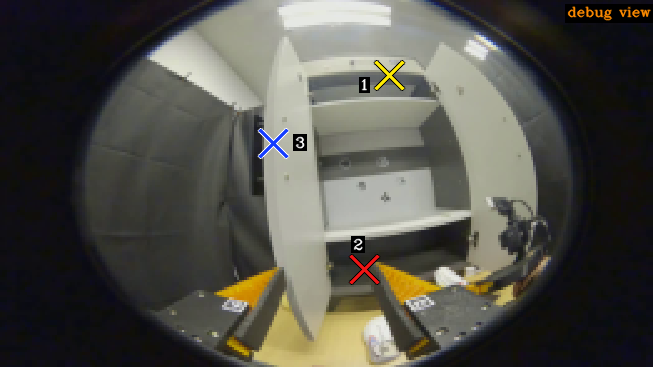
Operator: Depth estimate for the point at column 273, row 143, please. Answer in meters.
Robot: 0.18
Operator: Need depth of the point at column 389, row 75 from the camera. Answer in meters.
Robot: 0.47
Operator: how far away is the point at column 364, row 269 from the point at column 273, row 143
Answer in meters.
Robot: 0.56
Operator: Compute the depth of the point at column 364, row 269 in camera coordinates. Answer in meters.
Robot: 0.51
